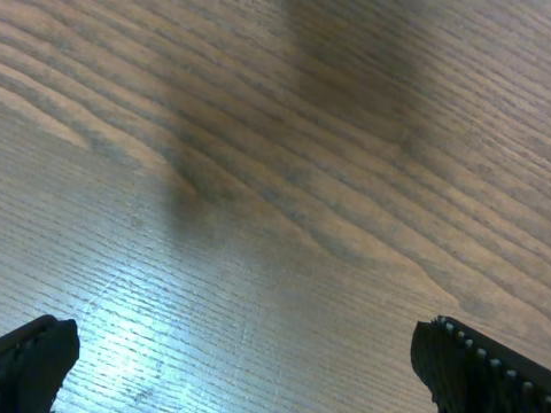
> camera to the spot at pixel (x=294, y=275) distance pls
In millimeters, please. Just the number.
205
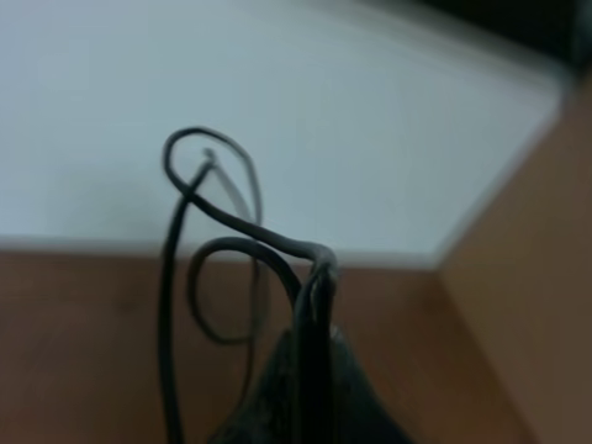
> camera to the spot at pixel (x=20, y=343) distance pls
In millimeters, please. Just the number.
414
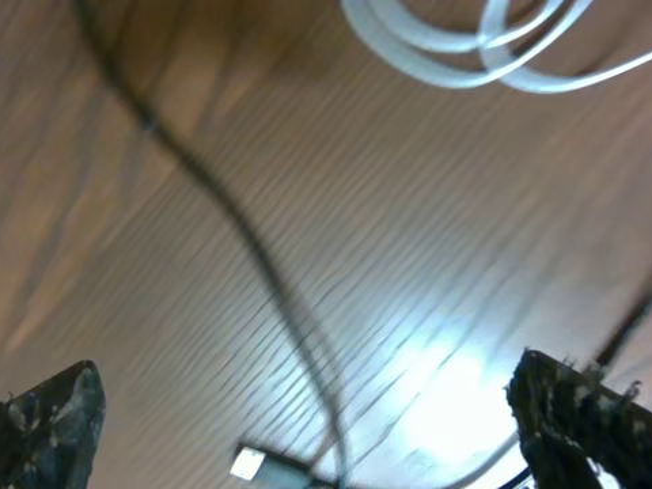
> camera to the spot at pixel (x=515, y=154) distance pls
In millimeters, please. Just the number.
193
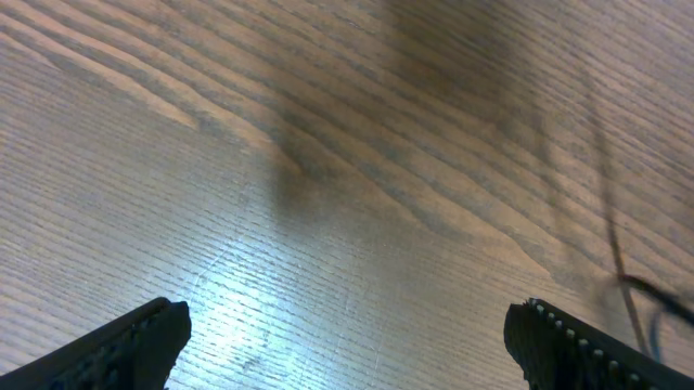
> camera to the spot at pixel (x=359, y=284) distance pls
In millimeters, please. Just the number.
200
